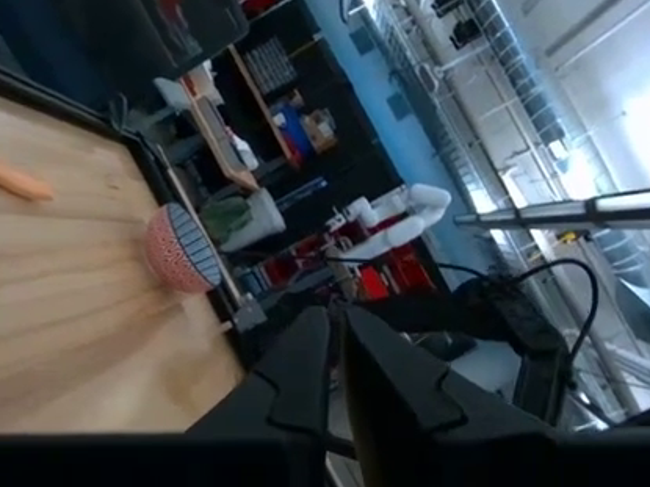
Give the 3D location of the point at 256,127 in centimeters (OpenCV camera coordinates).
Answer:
(-53.4, -88.7, 387.3)

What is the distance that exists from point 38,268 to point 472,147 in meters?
4.439

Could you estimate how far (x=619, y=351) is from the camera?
4268mm

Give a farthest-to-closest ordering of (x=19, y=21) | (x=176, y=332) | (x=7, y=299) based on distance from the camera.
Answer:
(x=19, y=21) > (x=176, y=332) > (x=7, y=299)

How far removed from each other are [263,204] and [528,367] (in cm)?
314.0

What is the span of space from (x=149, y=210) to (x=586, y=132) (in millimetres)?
3565

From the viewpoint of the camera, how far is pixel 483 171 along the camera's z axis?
14.717ft

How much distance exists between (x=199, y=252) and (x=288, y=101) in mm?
3531

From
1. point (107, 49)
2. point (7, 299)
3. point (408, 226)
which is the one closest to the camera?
point (7, 299)

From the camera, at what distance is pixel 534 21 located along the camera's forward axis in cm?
355.3

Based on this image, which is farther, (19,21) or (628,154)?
(628,154)

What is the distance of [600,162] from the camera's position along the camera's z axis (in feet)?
11.584

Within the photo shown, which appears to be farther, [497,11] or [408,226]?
[497,11]

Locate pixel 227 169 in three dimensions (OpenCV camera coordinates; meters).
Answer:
(-0.393, -0.295, 2.021)

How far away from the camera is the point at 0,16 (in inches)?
56.35

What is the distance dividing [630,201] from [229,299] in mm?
2323

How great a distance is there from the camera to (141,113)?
169.7cm

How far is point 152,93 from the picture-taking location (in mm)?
1717

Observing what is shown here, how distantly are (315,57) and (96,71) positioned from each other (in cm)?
272.9

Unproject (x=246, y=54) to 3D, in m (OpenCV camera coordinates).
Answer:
(-0.622, -1.492, 3.971)

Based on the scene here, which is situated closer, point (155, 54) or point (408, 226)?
point (155, 54)

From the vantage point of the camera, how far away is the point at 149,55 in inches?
69.55

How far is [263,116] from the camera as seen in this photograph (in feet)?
12.707
